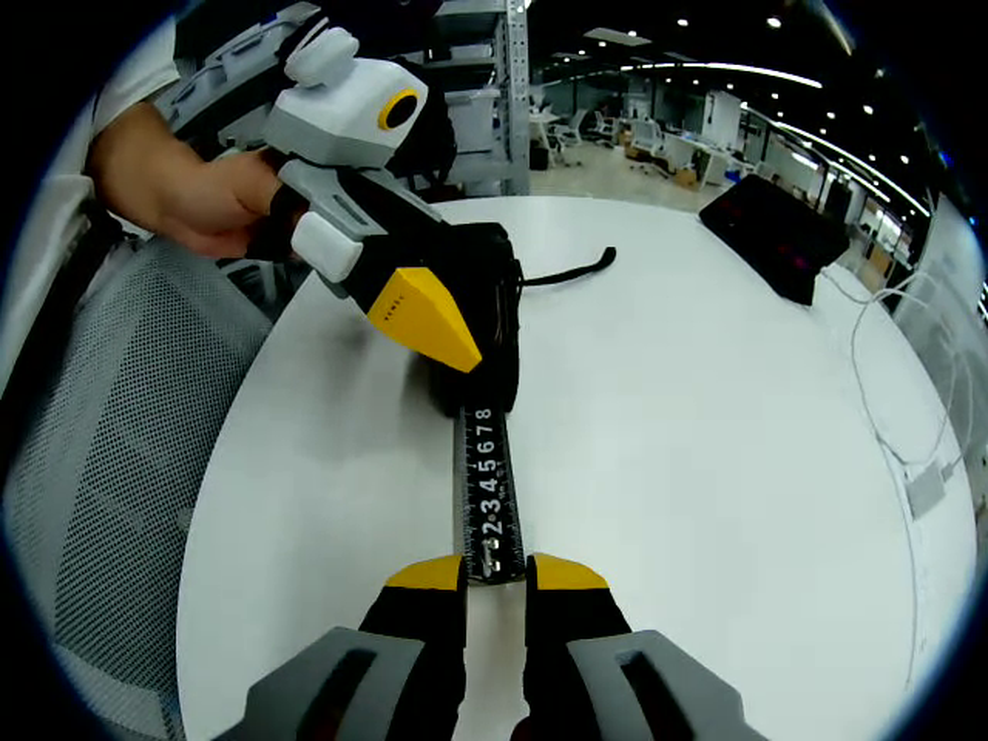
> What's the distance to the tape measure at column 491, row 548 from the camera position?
11.3 centimeters
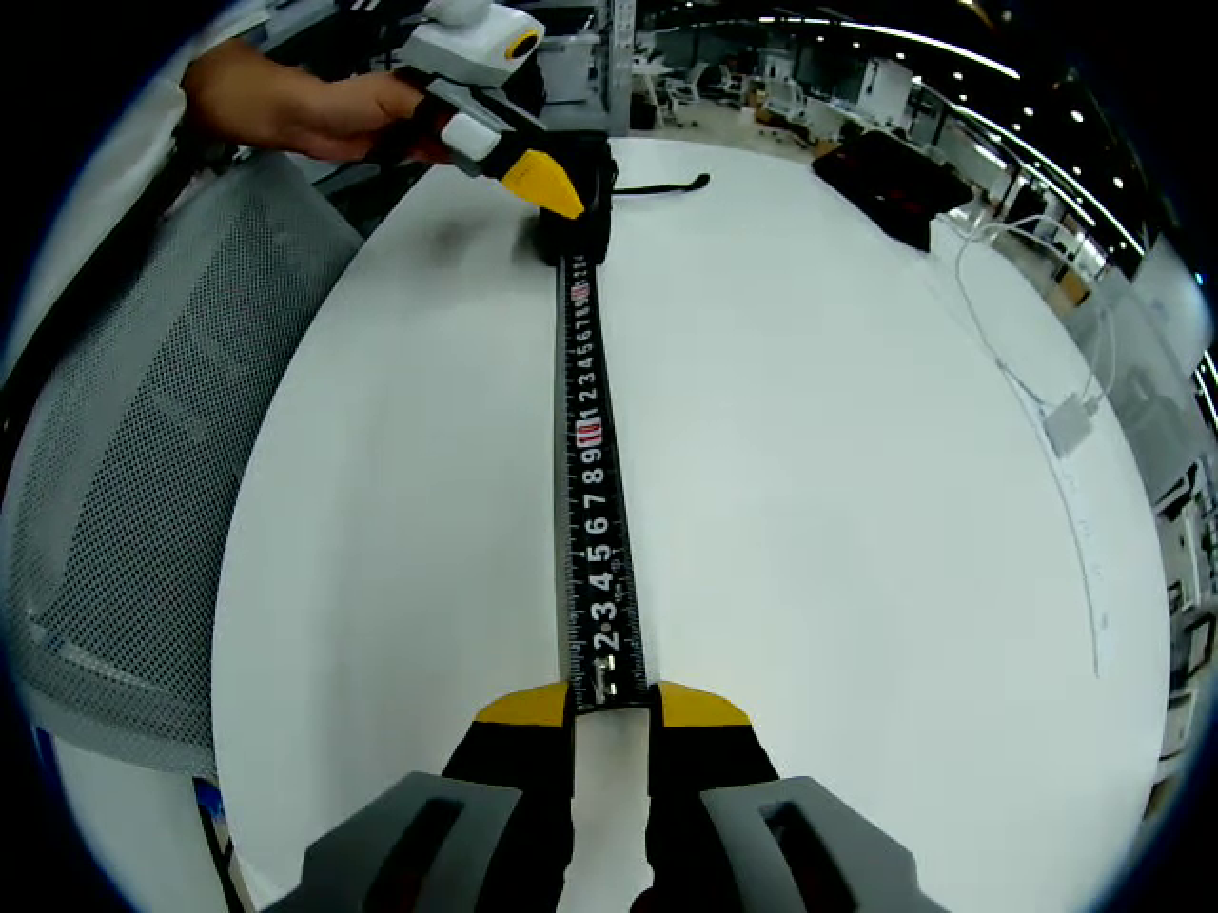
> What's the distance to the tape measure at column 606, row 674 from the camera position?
11.0 centimeters
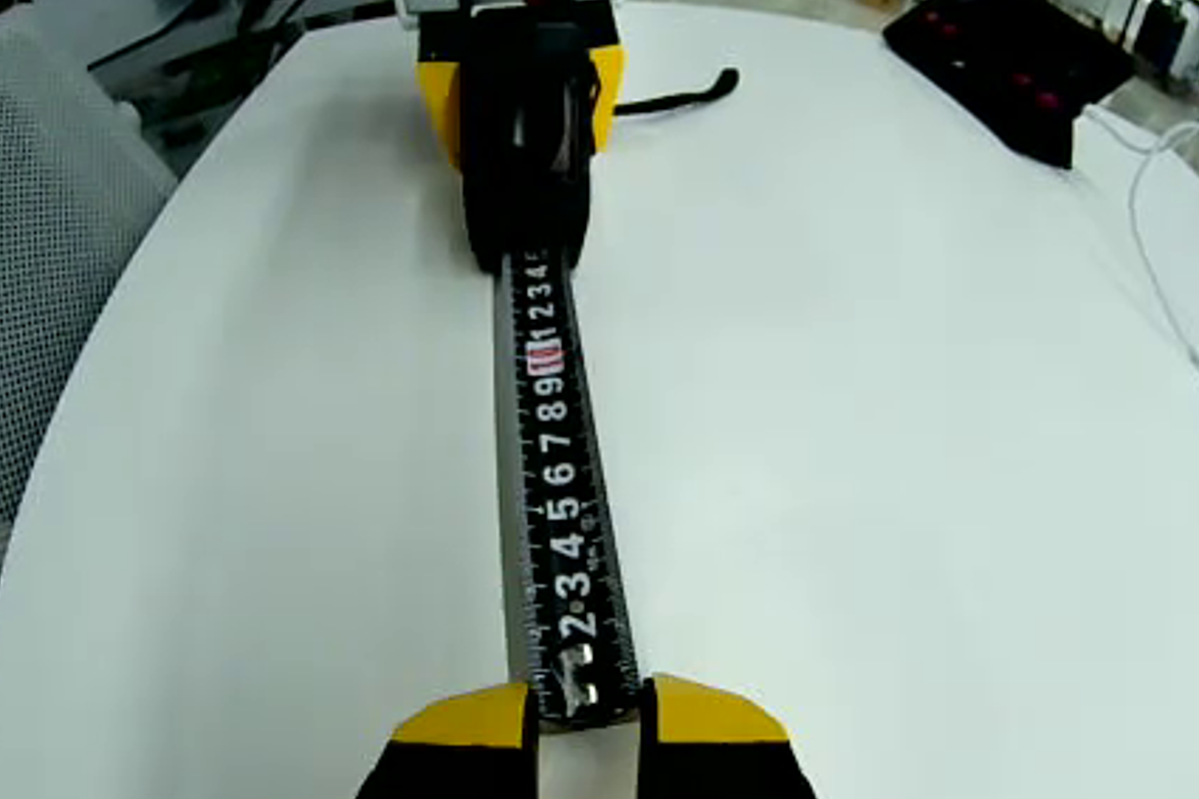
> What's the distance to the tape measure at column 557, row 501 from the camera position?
14.5 centimeters
